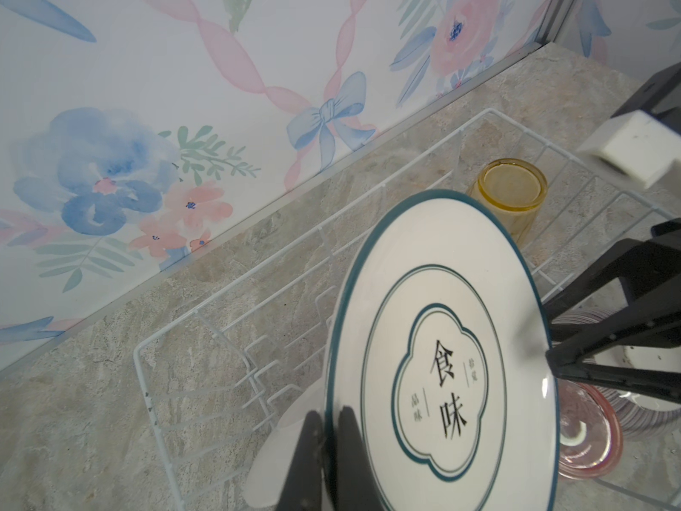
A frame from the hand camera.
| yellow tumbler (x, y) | 508,190 |
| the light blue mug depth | not in frame |
